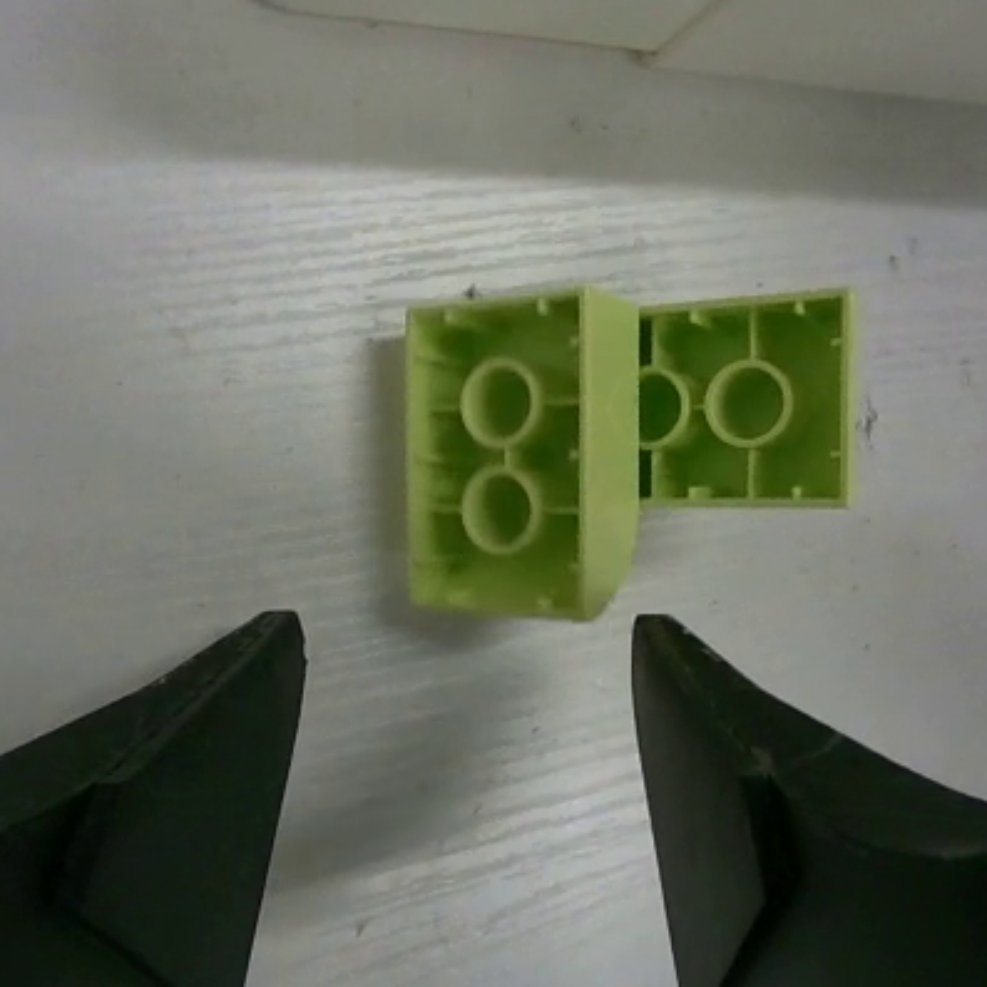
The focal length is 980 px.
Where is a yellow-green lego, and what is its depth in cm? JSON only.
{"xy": [520, 384], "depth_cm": 14.6}
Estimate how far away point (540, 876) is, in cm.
17.4
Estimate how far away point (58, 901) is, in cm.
6.9
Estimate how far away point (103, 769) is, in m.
0.086
